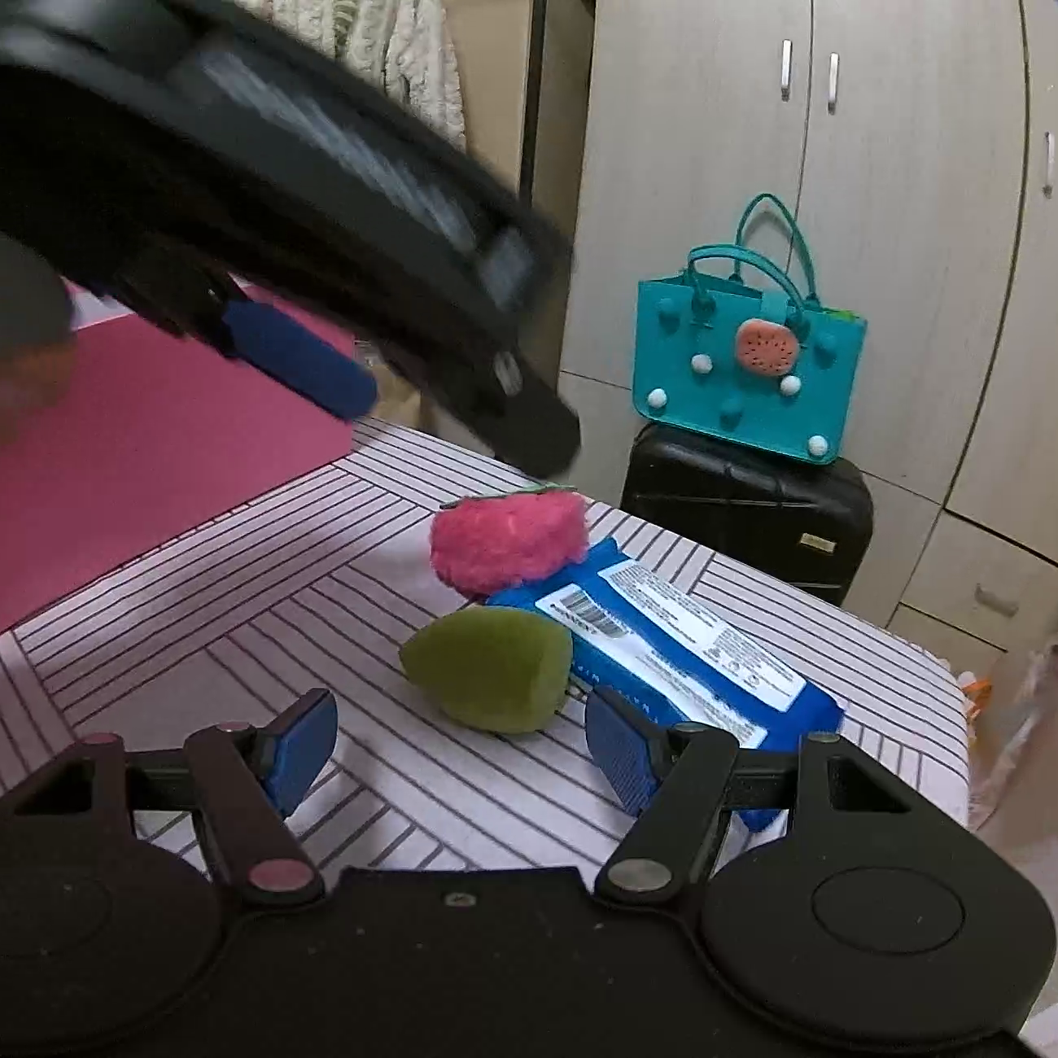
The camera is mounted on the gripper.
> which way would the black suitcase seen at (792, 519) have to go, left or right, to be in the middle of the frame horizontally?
Left.
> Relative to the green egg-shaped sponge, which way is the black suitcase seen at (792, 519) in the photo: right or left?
Right.
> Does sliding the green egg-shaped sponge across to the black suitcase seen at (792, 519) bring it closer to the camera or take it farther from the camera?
Farther.
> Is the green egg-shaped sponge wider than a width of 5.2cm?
No.
